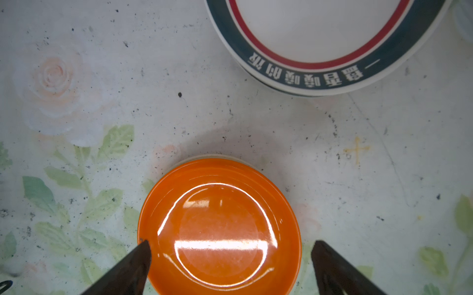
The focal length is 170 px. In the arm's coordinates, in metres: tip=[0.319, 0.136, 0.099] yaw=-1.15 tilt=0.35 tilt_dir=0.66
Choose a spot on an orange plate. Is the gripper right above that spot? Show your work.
Orange plate: at (217, 224)
Going straight down, the gripper lands at: (236, 201)
Error right in the image: about -0.019 m
Error up in the image: about -0.025 m
Image right, in the arm's axes = (cos(yaw), sin(yaw)) = (cos(-1.15), sin(-1.15)) = (0.408, -0.913)
Image up, in the arm's axes = (-sin(yaw), cos(yaw)) = (0.913, 0.408)
Move = error right * image right + error up * image up = -0.019 * (0.408, -0.913) + (-0.025) * (0.913, 0.408) = (-0.031, 0.007) m
Target = tip + move = (0.319, 0.136) + (-0.031, 0.007) = (0.288, 0.143) m
Length of the move = sqrt((-0.031)^2 + 0.007^2) = 0.032 m
Lined up (within 0.02 m)? 0.032 >= 0.02, so no
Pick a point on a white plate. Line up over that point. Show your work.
White plate: at (316, 47)
Going straight down, the gripper lands at: (236, 201)
Error right in the image: about 0.065 m
Error up in the image: about 0.125 m
Image right, in the arm's axes = (cos(yaw), sin(yaw)) = (cos(-1.15), sin(-1.15)) = (0.408, -0.913)
Image up, in the arm's axes = (-sin(yaw), cos(yaw)) = (0.913, 0.408)
Move = error right * image right + error up * image up = 0.065 * (0.408, -0.913) + 0.125 * (0.913, 0.408) = (0.141, -0.008) m
Target = tip + move = (0.319, 0.136) + (0.141, -0.008) = (0.460, 0.128) m
Length of the move = sqrt(0.141^2 + (-0.008)^2) = 0.141 m
Lined up to begin with (within 0.02 m)? 0.141 >= 0.02, so no
